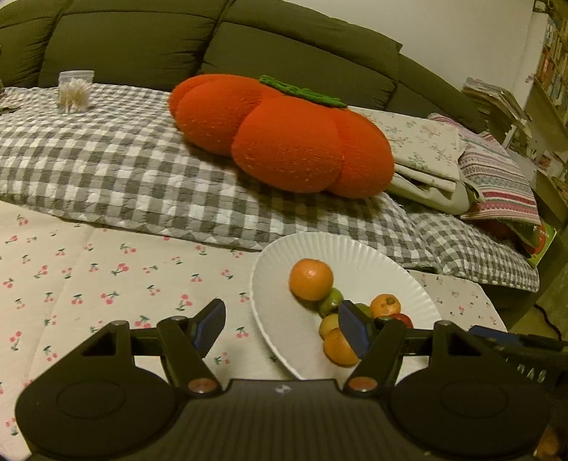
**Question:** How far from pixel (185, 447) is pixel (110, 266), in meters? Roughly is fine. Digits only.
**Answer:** 0.24

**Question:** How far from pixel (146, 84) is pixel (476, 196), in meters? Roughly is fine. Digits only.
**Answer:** 0.88

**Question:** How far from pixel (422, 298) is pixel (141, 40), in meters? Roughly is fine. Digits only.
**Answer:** 0.89

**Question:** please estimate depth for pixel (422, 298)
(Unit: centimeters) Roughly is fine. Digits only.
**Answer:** 28

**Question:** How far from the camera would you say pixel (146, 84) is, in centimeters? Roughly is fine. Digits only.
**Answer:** 61

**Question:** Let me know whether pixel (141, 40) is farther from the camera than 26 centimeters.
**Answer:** Yes.

